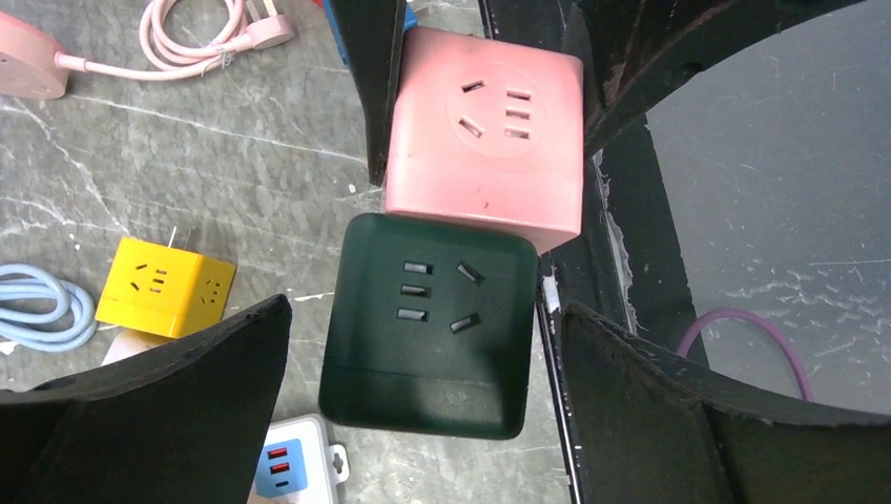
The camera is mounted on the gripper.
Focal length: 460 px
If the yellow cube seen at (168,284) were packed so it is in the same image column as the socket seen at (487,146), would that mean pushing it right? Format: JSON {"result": "yes"}
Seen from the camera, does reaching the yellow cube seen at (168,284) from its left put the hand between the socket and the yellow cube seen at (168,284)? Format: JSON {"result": "no"}
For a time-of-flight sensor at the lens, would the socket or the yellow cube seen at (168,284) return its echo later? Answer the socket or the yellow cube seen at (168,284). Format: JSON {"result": "the yellow cube"}
